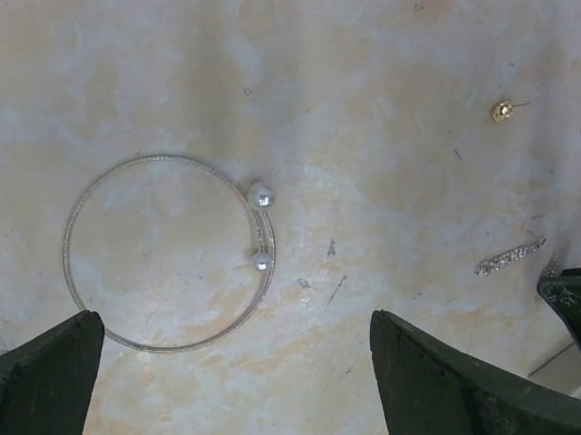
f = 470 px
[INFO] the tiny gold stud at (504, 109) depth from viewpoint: 264 millimeters
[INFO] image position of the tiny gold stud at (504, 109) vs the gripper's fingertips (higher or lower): higher
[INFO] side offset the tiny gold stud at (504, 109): 153 millimeters to the right
